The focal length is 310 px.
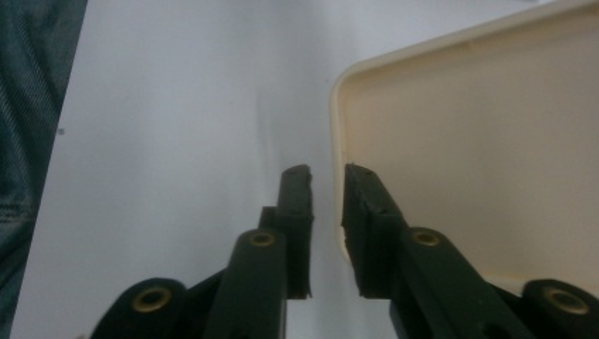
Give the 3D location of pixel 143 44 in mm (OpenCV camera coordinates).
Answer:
(-88, -71, 173)

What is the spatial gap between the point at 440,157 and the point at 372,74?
4.4 cm

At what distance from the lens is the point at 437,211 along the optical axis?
0.109 metres

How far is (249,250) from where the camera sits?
67 mm

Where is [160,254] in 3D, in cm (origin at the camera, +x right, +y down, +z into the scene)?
(-6.5, 4.0, 14.4)

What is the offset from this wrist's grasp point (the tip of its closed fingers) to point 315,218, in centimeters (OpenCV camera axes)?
(0.1, 2.1, 5.9)

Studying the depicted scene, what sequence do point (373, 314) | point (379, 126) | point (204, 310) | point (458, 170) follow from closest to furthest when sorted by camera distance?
point (204, 310), point (458, 170), point (379, 126), point (373, 314)

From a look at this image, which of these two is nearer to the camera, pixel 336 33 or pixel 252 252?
pixel 252 252

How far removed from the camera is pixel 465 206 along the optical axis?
0.337 ft

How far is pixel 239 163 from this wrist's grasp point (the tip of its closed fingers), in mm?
71

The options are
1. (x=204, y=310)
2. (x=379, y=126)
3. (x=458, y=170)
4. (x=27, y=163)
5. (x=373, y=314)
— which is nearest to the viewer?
(x=204, y=310)

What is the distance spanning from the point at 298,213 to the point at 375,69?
0.075 metres

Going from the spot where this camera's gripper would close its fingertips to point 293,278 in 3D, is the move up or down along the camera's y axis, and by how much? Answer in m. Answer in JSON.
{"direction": "down", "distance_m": 0.021}

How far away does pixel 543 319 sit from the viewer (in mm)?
53

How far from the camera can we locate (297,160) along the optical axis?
0.589 ft

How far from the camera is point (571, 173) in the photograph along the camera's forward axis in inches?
3.45

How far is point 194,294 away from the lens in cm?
6.2

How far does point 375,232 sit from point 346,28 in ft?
0.627

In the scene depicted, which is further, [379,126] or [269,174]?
[269,174]

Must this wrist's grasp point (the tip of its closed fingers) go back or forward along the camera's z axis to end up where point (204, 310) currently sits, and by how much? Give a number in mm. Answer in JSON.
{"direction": "back", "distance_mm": 51}

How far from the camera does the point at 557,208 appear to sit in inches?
3.51

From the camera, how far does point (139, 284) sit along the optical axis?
0.059 meters

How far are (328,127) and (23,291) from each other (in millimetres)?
166

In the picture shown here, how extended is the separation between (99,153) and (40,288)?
63mm

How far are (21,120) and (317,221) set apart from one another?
195 millimetres

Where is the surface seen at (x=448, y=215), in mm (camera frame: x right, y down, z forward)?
(52, 16, 107)
